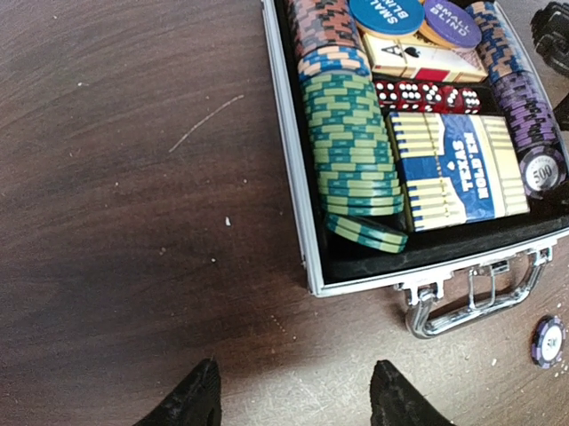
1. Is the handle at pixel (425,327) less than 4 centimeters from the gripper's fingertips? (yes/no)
No.
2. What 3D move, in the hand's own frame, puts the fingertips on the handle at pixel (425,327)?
Right 7.1 centimeters / down 2.5 centimeters / forward 4.6 centimeters.
